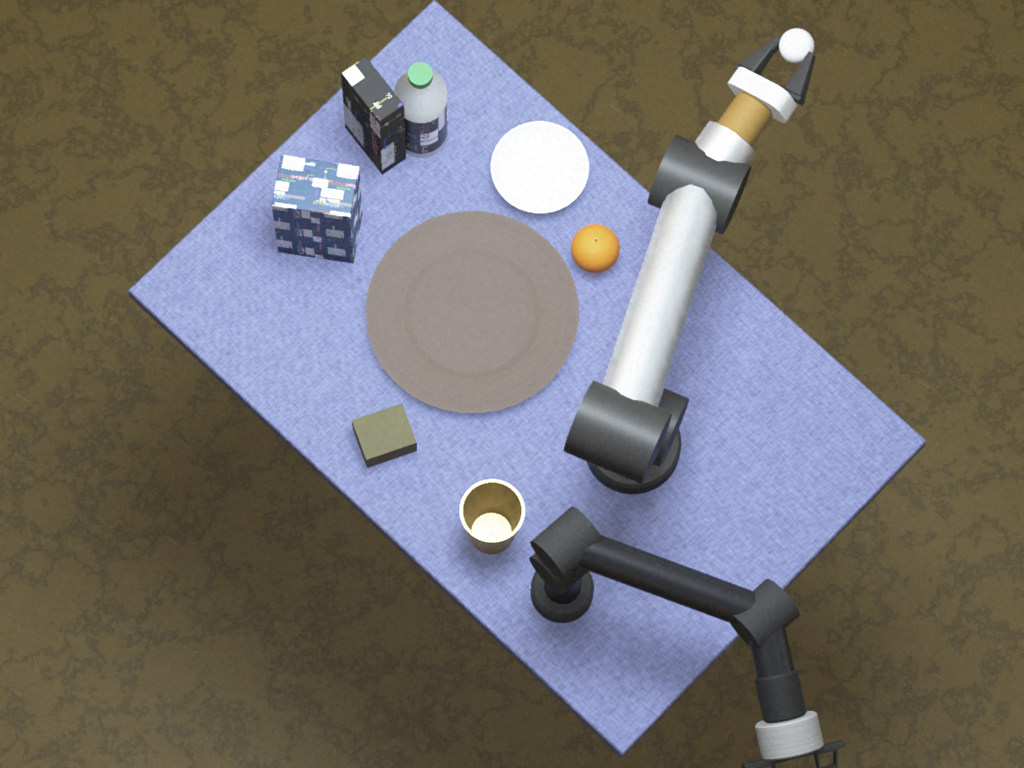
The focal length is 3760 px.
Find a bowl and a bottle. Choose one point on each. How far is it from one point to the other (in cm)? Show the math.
Bowl: pixel (539, 167), depth ≈ 479.2 cm
Bottle: pixel (423, 110), depth ≈ 465.5 cm
Gap in the image plane ≈ 15.7 cm
Depth gap = 479.2 − 465.5 = 13.7 cm
Straight-line distance = √(gap in the image plane² + depth gap²) = √(15.7² + 13.7²) = 20.8 cm
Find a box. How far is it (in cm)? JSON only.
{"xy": [373, 115], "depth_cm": 462.1}
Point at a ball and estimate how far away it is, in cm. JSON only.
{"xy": [796, 45], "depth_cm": 457.8}
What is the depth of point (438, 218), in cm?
475.8
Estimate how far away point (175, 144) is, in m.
5.75
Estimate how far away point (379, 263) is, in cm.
473.9
